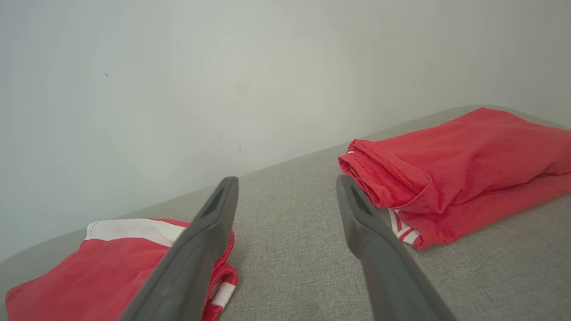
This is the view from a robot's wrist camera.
[request] Would you say point (360, 86) sits under 20 cm away from the camera?
[reply] no
[request] Which one is deeper in the image, point (192, 278) or the red garment at (477, 167)?
[reply] the red garment at (477, 167)
[request] Along the optical axis, what's the offset from point (328, 170) to point (115, 161)? In centimeters, please.
[reply] 25.6 cm
[request] Estimate depth: point (446, 173). In centimeters, please.
[reply] 19.9 cm
[request] If you stretched a string from point (446, 173) straight to the red garment at (477, 167), how long would it be? In centimeters, please.
[reply] 2.8 cm
[request] How far into the scene is point (511, 310), counting from the camera? In centimeters, please.
[reply] 13.5 cm
[request] how far away is point (367, 264) from the camera in this shot
In centimeters, please.
[reply] 7.2 cm
[request] Can you measure point (360, 86) to point (367, 264)? In centimeters, please.
[reply] 52.1 cm
